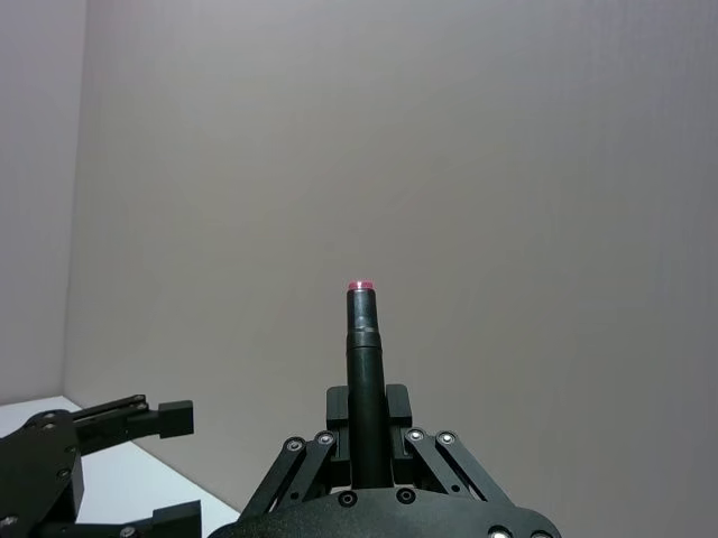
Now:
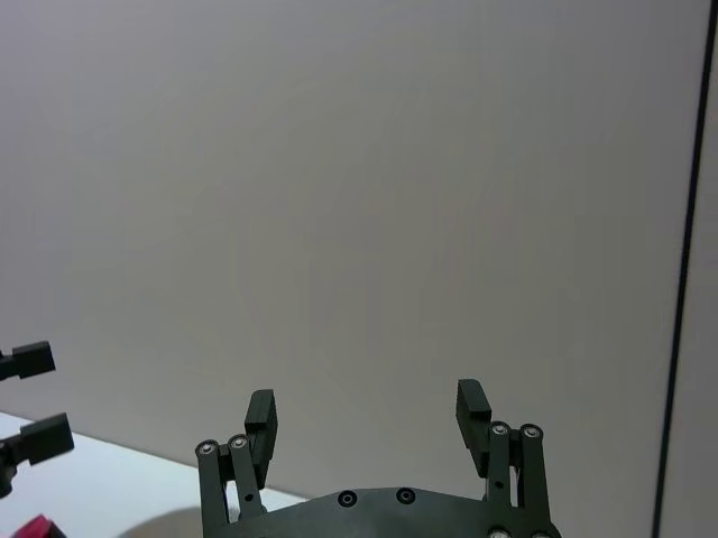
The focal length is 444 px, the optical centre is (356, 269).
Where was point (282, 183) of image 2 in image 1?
[451, 254]
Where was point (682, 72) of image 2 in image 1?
out of view
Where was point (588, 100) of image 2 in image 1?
out of view
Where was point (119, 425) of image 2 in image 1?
[235, 486]
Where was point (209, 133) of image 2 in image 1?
[375, 195]
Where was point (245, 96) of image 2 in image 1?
[420, 159]
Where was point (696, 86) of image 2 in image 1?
out of view
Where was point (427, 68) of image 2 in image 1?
[659, 133]
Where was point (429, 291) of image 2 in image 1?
[637, 412]
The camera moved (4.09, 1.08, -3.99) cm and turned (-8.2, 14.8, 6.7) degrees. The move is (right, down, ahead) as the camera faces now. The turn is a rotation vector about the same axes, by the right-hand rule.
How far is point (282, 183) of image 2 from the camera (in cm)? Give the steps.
Same point in image 1: (451, 254)
Lens distortion: small
Corrected for the turn = (451, 254) rotated by (8.2, -14.8, -6.7) degrees = (329, 186)
Parallax in x = 329 − 282 = 47 px
Pixels from centre = 329 − 356 = -27 px
Depth = (focal length × move right − pixels from centre × move ahead) / parallax = (444 × 4.09 − (-27) × (-3.99)) / 47 = (1815.96 − 107.73) / 47 = 1708.23 / 47 = 36.3 cm
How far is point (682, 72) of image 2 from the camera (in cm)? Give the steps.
Same point in image 1: out of view, so can't triangulate
Depth by eye ≈ 24.5 cm
